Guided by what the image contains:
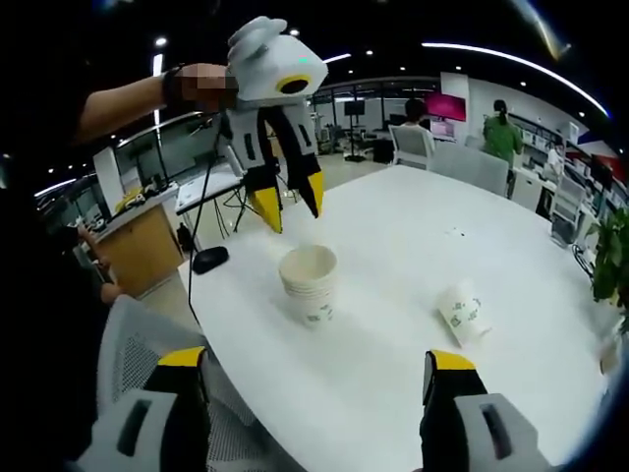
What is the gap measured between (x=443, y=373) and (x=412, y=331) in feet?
0.756

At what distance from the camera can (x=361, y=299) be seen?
339 millimetres

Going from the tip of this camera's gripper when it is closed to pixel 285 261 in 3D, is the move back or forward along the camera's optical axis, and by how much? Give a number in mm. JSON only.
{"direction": "forward", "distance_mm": 144}

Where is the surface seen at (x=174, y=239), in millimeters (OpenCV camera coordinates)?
(-1286, -100, 1582)

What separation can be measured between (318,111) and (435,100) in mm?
3826

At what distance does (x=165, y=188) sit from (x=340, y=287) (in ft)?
6.109

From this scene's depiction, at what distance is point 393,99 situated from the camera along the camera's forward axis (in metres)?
3.615

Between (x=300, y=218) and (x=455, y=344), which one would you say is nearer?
(x=455, y=344)

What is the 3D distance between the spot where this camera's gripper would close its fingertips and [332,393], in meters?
0.153

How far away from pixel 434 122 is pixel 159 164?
6.193 m

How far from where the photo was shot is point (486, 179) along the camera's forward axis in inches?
28.61

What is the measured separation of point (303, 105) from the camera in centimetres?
17.4

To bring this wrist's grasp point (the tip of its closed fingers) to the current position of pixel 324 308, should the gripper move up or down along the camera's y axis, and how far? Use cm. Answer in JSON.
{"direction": "down", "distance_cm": 2.2}

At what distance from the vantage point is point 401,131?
154.7 centimetres

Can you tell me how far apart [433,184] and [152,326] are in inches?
40.55

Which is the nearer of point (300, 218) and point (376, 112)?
point (300, 218)

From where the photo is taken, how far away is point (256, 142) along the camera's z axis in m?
0.163

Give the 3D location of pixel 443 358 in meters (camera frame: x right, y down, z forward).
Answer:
(0.066, 0.056, 0.080)

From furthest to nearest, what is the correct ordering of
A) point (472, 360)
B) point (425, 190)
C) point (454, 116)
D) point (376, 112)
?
1. point (376, 112)
2. point (454, 116)
3. point (425, 190)
4. point (472, 360)

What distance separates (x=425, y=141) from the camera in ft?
4.586

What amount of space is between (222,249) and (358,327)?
36.9 cm

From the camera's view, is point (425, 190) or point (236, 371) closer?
point (236, 371)

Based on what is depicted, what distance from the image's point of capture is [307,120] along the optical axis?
0.600 feet

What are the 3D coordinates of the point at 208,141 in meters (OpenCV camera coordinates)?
(-2.983, -3.082, 4.685)

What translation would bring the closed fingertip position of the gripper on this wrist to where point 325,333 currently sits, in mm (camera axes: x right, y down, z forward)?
(5, 70, 164)

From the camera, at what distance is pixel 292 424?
0.600ft

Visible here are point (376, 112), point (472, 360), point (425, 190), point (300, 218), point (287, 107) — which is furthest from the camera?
point (376, 112)
